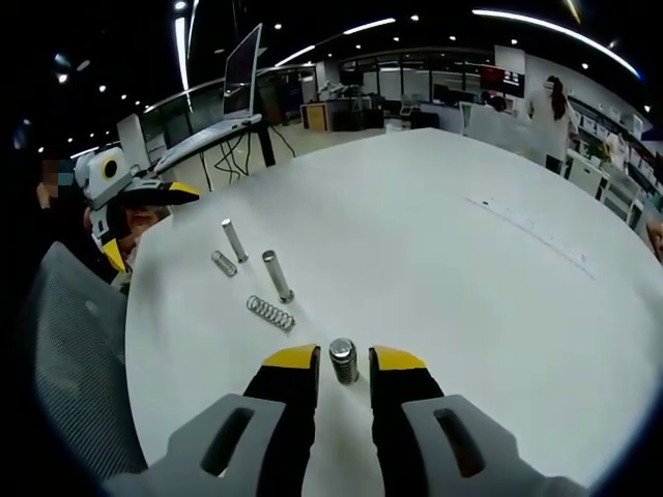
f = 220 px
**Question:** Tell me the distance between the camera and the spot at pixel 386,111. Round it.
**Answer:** The spot at pixel 386,111 sits 177 inches from the camera.

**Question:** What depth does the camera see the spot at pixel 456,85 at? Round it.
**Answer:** From the viewpoint of this photo, the spot at pixel 456,85 is 130 inches away.

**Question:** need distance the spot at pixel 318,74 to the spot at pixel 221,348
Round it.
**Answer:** The Euclidean distance from the spot at pixel 318,74 to the spot at pixel 221,348 measures 260 inches.

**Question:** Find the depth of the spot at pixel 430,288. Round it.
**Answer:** In camera coordinates, the spot at pixel 430,288 has a depth of 8 inches.

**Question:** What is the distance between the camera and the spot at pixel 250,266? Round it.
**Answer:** Along the camera's viewing axis, the spot at pixel 250,266 is 10 inches out.

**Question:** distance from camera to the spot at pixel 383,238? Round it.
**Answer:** In camera coordinates, the spot at pixel 383,238 has a depth of 11 inches.

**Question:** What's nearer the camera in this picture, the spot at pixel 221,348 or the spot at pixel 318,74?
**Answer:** Comparing how far the spot at pixel 221,348 and the spot at pixel 318,74 are from the camera, the nearer is the spot at pixel 221,348.

